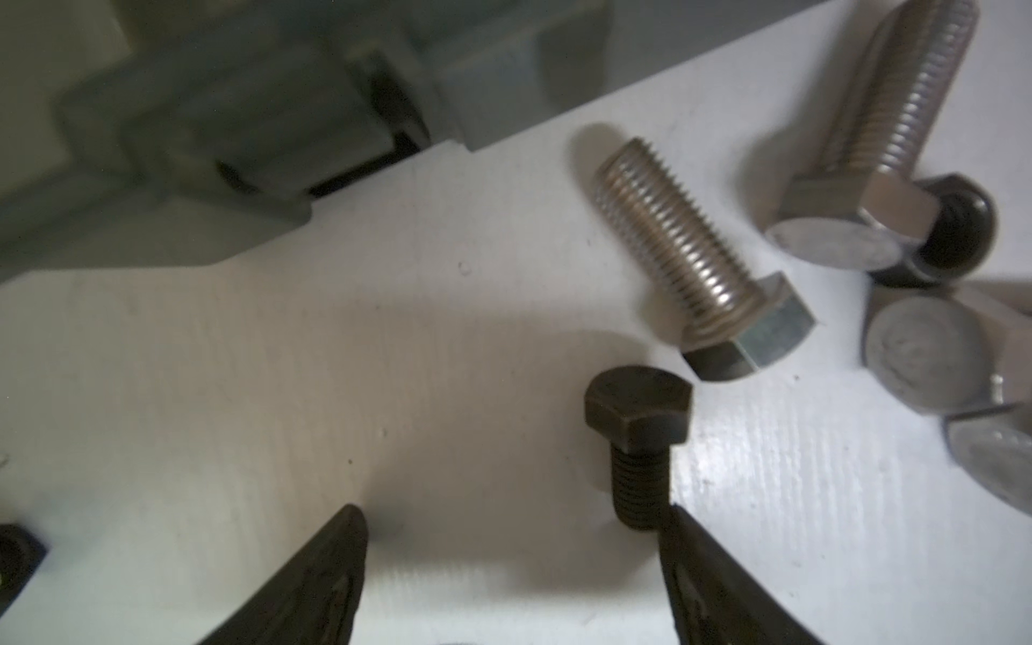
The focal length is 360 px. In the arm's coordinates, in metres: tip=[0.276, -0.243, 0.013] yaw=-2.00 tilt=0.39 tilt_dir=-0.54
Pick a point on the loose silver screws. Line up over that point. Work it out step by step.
Loose silver screws: at (686, 245)
Spot straight below the gripper: (514, 519)
Gap right in the image ≈ 0.036 m
Gap up in the image ≈ 0.067 m
Image right, in the arm's axes = (cos(yaw), sin(yaw)) = (cos(-2.00), sin(-2.00)) = (-0.416, -0.909)
Image up, in the arm's axes = (-sin(yaw), cos(yaw)) = (0.909, -0.416)
Move = gap right × image right + gap up × image up = 0.036 × (-0.416, -0.909) + 0.067 × (0.909, -0.416) = (0.046, -0.061) m
Goal = tip + move = (0.276, -0.243) + (0.046, -0.061) = (0.322, -0.304) m
Length of the move = √(0.046² + (-0.061)²) = 0.076 m
Lined up before moving (within 0.02 m)? 0.076 ≥ 0.02, so no
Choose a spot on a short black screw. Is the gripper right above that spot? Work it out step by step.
Short black screw: at (635, 442)
Spot straight below the gripper: (514, 519)
Gap right in the image ≈ 0.024 m
Gap up in the image ≈ 0.029 m
Image right, in the arm's axes = (cos(yaw), sin(yaw)) = (cos(-2.00), sin(-2.00)) = (-0.416, -0.909)
Image up, in the arm's axes = (-sin(yaw), cos(yaw)) = (0.909, -0.416)
Move = gap right × image right + gap up × image up = 0.024 × (-0.416, -0.909) + 0.029 × (0.909, -0.416) = (0.016, -0.034) m
Goal = tip + move = (0.276, -0.243) + (0.016, -0.034) = (0.292, -0.277) m
Length of the move = √(0.016² + (-0.034)²) = 0.038 m
Lined up (within 0.02 m)? 0.038 ≥ 0.02, so no
